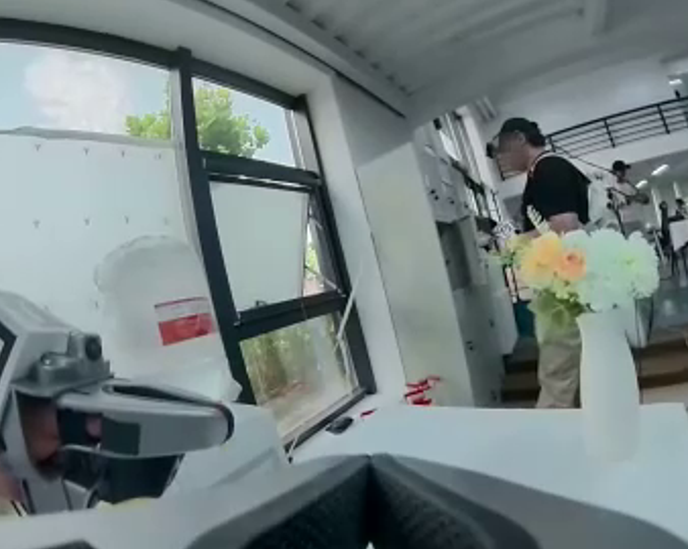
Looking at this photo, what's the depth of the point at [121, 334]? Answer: 65.2cm
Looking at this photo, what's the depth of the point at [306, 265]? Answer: 200.3cm
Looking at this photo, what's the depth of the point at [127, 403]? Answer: 15.1cm
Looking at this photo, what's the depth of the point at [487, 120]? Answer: 640.1cm
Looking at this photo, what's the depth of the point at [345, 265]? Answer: 208.3cm
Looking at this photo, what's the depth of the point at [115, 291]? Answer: 66.7cm
